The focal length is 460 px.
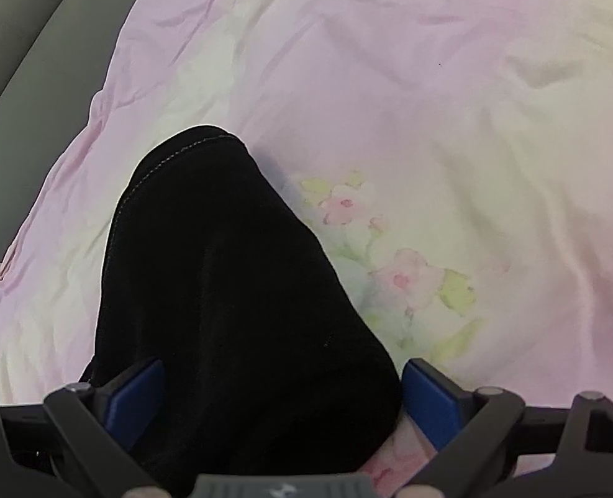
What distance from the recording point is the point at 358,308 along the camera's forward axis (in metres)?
0.21

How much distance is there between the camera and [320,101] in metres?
0.30

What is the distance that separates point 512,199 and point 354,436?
0.12m

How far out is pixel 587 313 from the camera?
14.6 centimetres

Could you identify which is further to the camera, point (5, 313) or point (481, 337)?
point (5, 313)

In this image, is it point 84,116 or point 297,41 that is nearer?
point 297,41

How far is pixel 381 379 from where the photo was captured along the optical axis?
6.02 inches

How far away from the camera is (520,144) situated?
20.5 cm

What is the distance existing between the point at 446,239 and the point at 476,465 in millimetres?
148

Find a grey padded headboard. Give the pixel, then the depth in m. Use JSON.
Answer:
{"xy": [10, 22], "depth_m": 0.935}

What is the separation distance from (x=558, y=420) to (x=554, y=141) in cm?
15.4

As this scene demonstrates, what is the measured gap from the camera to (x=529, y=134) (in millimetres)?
204

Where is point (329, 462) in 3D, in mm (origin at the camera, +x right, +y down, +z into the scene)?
(8, 73, 148)

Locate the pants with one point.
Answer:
(227, 284)

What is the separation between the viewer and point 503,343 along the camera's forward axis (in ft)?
0.53

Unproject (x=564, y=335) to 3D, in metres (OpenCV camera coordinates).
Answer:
(0.094, 0.031, 0.148)

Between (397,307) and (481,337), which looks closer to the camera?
(481,337)

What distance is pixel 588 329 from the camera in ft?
0.47

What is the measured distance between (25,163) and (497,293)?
1237mm
